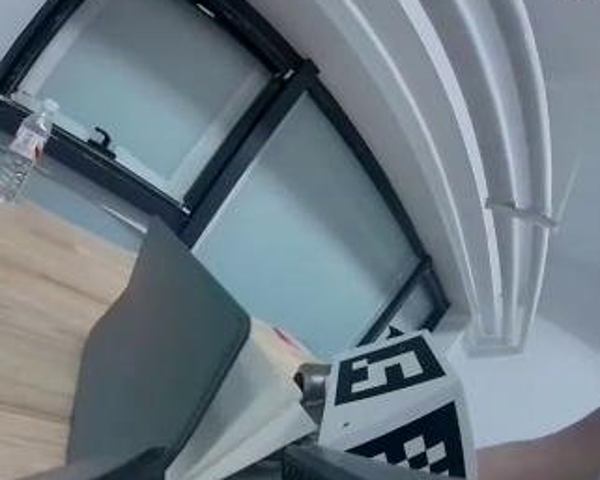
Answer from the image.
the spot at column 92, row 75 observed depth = 84 cm
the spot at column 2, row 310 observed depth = 17 cm
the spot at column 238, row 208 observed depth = 133 cm
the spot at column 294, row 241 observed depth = 159 cm
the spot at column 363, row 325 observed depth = 224 cm
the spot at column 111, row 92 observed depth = 90 cm
